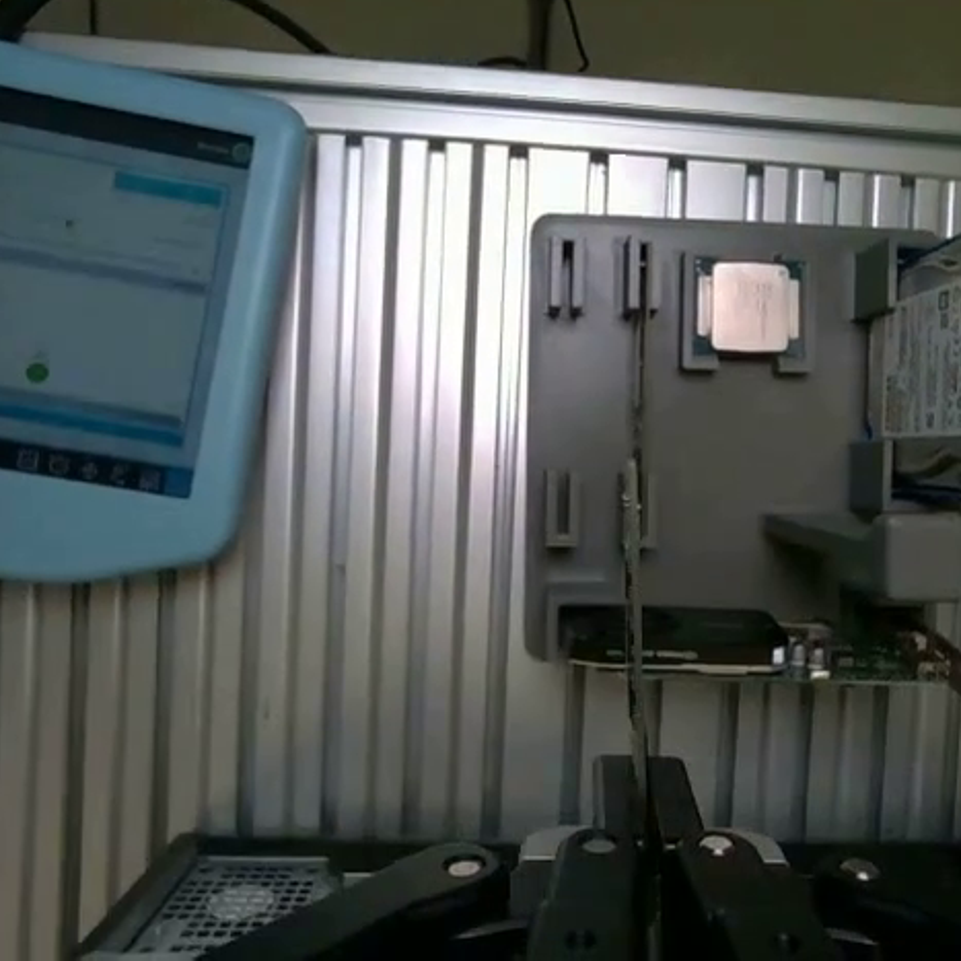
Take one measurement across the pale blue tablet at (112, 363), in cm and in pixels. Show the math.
Actual span ≈ 22.1 cm
Edge pixels: (112, 68), (112, 575)
Span in pixels = 575 - 68 = 507 px
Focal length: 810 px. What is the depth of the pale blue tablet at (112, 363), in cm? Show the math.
Distance = focal length · actual span / span in pixels = 810 · 22.1 / 507 = 35.3 cm
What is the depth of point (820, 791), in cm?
41.6
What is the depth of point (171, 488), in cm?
35.4
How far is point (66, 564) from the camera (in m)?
0.346
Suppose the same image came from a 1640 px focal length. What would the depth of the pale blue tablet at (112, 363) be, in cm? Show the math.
Distance = focal length · actual span / span in pixels = 1640 · 22.1 / 507 = 71.5 cm
